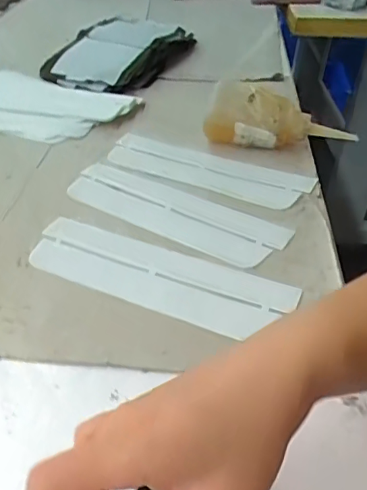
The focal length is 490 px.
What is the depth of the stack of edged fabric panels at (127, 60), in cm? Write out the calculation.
Opposite edges: (39, 74), (195, 39)
Physical size ≈ 25.1 cm
Apparent size = √((195 − 39)² + (74 − 39)²) = 160 px
Distance from the camera = focal length × physical size ÷ apparent size = 490 × 25.1 ÷ 160 = 76.9 cm
